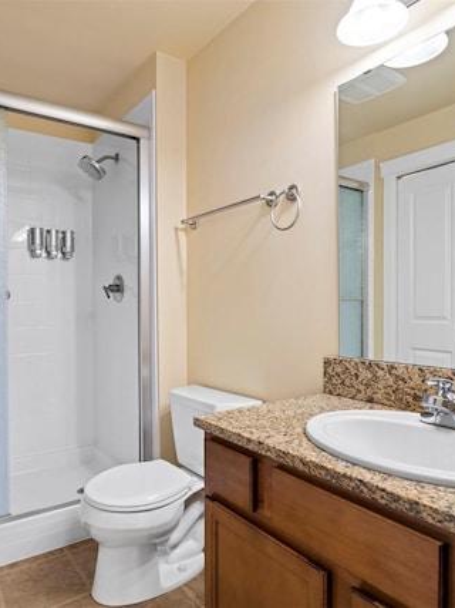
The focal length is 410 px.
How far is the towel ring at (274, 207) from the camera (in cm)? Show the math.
Edges: (287, 186), (287, 231)
Real size ≈ 17.0 cm
Size in the image = 231 - 186 = 45 px
Distance = focal length * real size / size in the image = 410 * 17.0 / 45 = 154.9 cm
